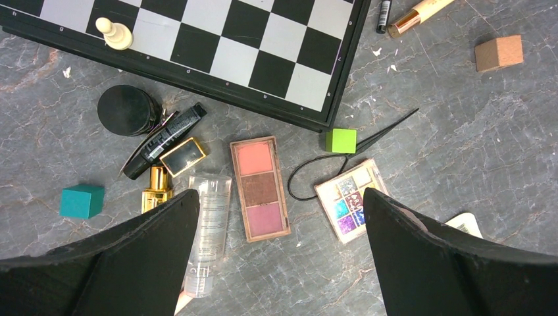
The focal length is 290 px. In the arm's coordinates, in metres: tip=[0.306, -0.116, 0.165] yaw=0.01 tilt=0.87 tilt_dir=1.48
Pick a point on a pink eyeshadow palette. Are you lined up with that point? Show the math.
Pink eyeshadow palette: at (260, 187)
Going straight down, the gripper lands at: (264, 174)
Error right in the image: about -0.004 m
Error up in the image: about -0.013 m
Image right, in the arm's axes = (cos(yaw), sin(yaw)) = (cos(0.01), sin(0.01)) = (1.000, 0.010)
Image up, in the arm's axes = (-sin(yaw), cos(yaw)) = (-0.010, 1.000)
Move = error right * image right + error up * image up = -0.004 * (1.000, 0.010) + (-0.013) * (-0.010, 1.000) = (-0.004, -0.013) m
New position = tip + move = (0.306, -0.116) + (-0.004, -0.013) = (0.302, -0.129) m
Distance to move = sqrt((-0.004)^2 + (-0.013)^2) = 0.014 m
Lined up (within 0.02 m)? 0.014 < 0.02, so yes
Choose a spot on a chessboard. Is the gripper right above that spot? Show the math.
Chessboard: at (217, 52)
Going straight down, the gripper lands at: (264, 174)
Error right in the image: about -0.043 m
Error up in the image: about 0.112 m
Image right, in the arm's axes = (cos(yaw), sin(yaw)) = (cos(0.01), sin(0.01)) = (1.000, 0.010)
Image up, in the arm's axes = (-sin(yaw), cos(yaw)) = (-0.010, 1.000)
Move = error right * image right + error up * image up = -0.043 * (1.000, 0.010) + 0.112 * (-0.010, 1.000) = (-0.044, 0.112) m
New position = tip + move = (0.306, -0.116) + (-0.044, 0.112) = (0.262, -0.004) m
Distance to move = sqrt((-0.044)^2 + 0.112^2) = 0.120 m
Lined up (within 0.02 m)? 0.120 >= 0.02, so no
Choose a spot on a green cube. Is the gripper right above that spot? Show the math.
Green cube: at (340, 140)
Going straight down, the gripper lands at: (264, 174)
Error right in the image: about 0.075 m
Error up in the image: about 0.035 m
Image right, in the arm's axes = (cos(yaw), sin(yaw)) = (cos(0.01), sin(0.01)) = (1.000, 0.010)
Image up, in the arm's axes = (-sin(yaw), cos(yaw)) = (-0.010, 1.000)
Move = error right * image right + error up * image up = 0.075 * (1.000, 0.010) + 0.035 * (-0.010, 1.000) = (0.075, 0.036) m
New position = tip + move = (0.306, -0.116) + (0.075, 0.036) = (0.381, -0.080) m
Distance to move = sqrt(0.075^2 + 0.036^2) = 0.083 m
Lined up (within 0.02 m)? 0.083 >= 0.02, so no
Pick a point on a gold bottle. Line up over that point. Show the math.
Gold bottle: at (156, 187)
Going straight down, the gripper lands at: (264, 174)
Error right in the image: about -0.103 m
Error up in the image: about -0.010 m
Image right, in the arm's axes = (cos(yaw), sin(yaw)) = (cos(0.01), sin(0.01)) = (1.000, 0.010)
Image up, in the arm's axes = (-sin(yaw), cos(yaw)) = (-0.010, 1.000)
Move = error right * image right + error up * image up = -0.103 * (1.000, 0.010) + (-0.010) * (-0.010, 1.000) = (-0.103, -0.011) m
New position = tip + move = (0.306, -0.116) + (-0.103, -0.011) = (0.203, -0.127) m
Distance to move = sqrt((-0.103)^2 + (-0.011)^2) = 0.104 m
Lined up before the move (within 0.02 m)? 0.104 >= 0.02, so no
